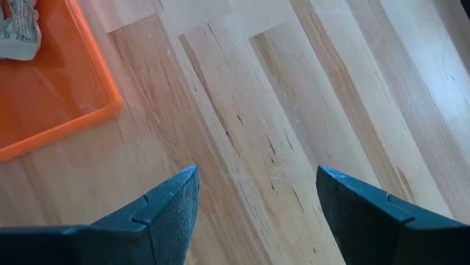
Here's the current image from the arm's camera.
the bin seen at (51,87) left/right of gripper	left
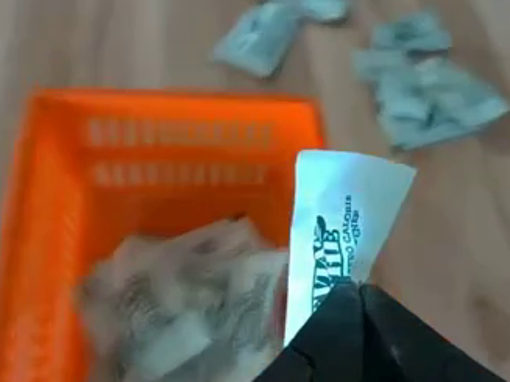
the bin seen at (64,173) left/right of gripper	left
